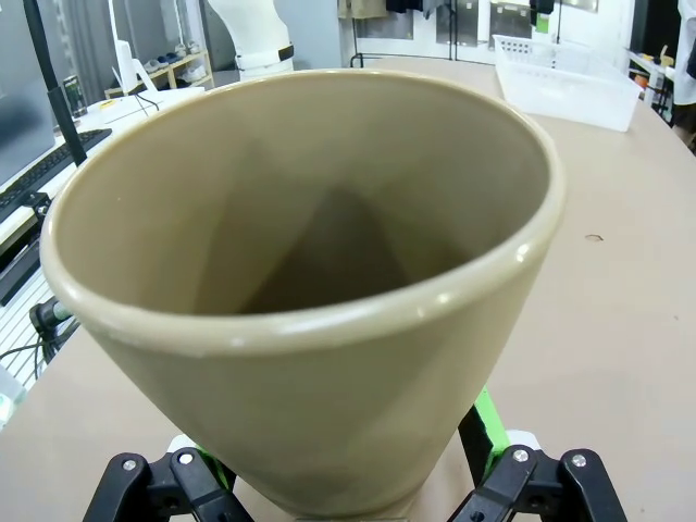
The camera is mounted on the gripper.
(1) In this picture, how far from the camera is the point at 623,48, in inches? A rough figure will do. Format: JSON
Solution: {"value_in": 101}
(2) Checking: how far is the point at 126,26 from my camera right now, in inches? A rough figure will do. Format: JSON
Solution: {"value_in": 87}
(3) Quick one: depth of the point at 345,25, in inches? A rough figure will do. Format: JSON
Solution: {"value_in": 129}
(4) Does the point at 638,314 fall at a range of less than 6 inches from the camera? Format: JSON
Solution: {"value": false}
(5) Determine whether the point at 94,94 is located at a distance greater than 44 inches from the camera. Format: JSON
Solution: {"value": true}
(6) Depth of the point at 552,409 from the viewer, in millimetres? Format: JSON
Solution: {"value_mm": 179}
